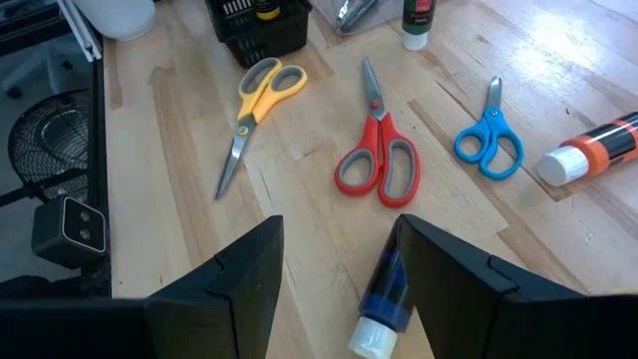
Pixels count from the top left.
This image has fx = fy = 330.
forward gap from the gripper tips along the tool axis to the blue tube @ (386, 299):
7.2 centimeters.
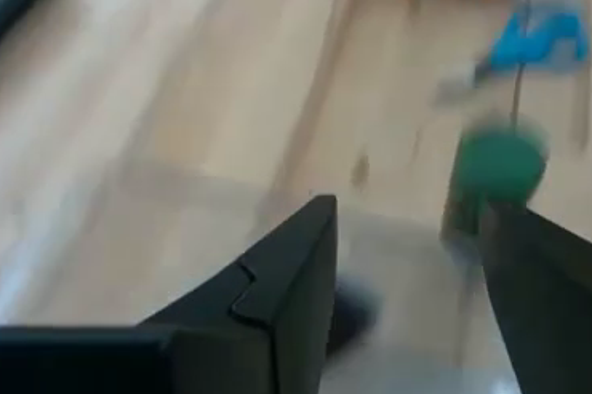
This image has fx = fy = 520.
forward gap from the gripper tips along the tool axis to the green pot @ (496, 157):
8.1 centimeters.
